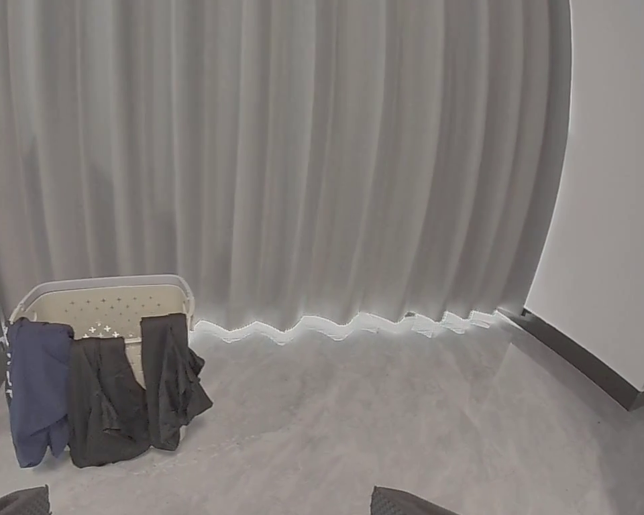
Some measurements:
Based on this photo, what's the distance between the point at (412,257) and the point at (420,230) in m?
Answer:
0.11 metres.
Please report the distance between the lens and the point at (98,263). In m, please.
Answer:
1.02 metres.
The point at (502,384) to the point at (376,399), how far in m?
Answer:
0.53 metres.
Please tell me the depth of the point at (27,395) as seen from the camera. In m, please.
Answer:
0.43 metres.
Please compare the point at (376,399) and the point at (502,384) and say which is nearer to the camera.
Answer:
The point at (376,399).
